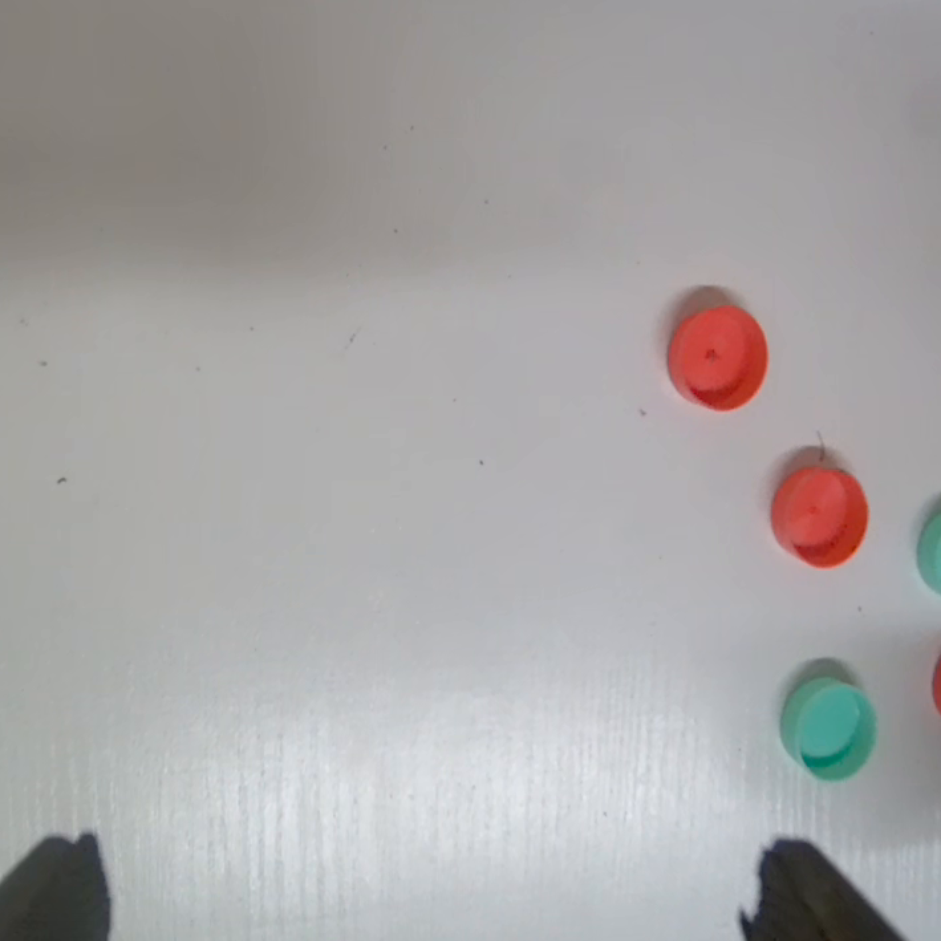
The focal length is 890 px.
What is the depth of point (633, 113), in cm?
23.6
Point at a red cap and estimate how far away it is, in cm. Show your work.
Position in the image: (720, 348)
Edges: (668, 357), (767, 357)
Span in pixels = 767 - 668 = 99 px
True span: about 2.8 cm
Distance from the camera = focal length * true span / span in pixels = 890 * 2.8 / 99 = 25.2 cm
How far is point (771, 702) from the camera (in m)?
0.26
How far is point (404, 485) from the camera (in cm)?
22.8
